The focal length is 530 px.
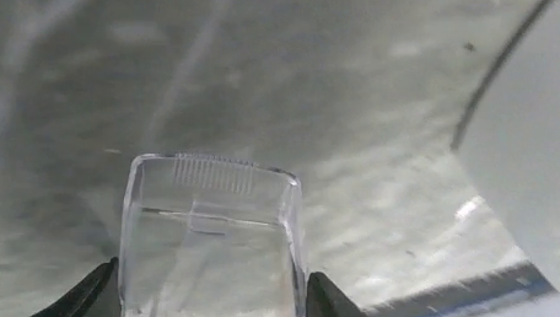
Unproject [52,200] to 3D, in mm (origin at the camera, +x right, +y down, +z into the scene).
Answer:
(-52, 10, 116)

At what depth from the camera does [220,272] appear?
126mm

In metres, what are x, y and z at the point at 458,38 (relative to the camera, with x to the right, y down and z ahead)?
(0.040, -0.026, 0.125)

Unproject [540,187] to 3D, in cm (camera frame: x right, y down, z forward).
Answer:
(6.8, 0.8, 14.4)

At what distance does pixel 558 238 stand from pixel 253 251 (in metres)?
0.08

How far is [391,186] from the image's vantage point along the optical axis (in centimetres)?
17.9

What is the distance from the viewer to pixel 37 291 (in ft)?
0.48

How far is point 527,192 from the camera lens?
148mm

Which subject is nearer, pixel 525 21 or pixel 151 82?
pixel 151 82

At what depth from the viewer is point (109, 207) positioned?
0.415 ft

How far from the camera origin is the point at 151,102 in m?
0.10

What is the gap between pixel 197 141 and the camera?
0.12 metres

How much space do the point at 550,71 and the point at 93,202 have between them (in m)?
0.11

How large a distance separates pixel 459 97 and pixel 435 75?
0.02 meters

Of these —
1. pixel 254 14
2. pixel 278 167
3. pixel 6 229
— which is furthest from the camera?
pixel 278 167

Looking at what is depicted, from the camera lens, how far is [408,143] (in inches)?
6.22

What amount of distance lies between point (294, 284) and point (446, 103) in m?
0.06

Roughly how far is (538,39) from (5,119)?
4.71 inches

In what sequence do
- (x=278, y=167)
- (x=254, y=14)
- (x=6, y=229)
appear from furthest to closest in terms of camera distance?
(x=278, y=167)
(x=6, y=229)
(x=254, y=14)

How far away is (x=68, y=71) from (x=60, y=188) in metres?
0.03

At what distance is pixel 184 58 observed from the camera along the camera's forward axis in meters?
0.10

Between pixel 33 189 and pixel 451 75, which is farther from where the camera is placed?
pixel 451 75
